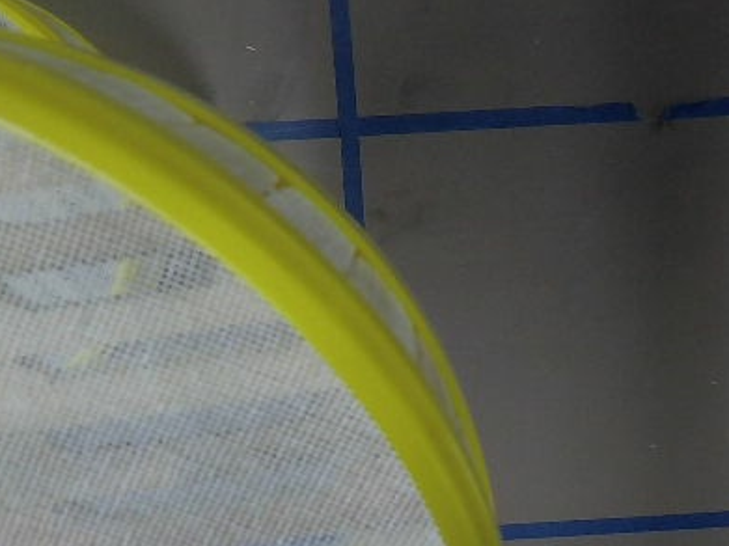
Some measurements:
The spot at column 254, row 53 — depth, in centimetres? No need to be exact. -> Looks like 46 cm.
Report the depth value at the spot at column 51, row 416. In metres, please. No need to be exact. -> Somewhere near 0.15 m.
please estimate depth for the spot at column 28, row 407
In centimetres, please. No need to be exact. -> Roughly 15 cm.
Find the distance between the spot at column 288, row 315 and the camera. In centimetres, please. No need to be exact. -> It's roughly 11 cm from the lens.
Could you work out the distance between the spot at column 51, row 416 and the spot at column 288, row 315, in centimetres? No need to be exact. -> My estimate is 6 cm.
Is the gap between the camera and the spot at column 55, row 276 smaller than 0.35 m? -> yep
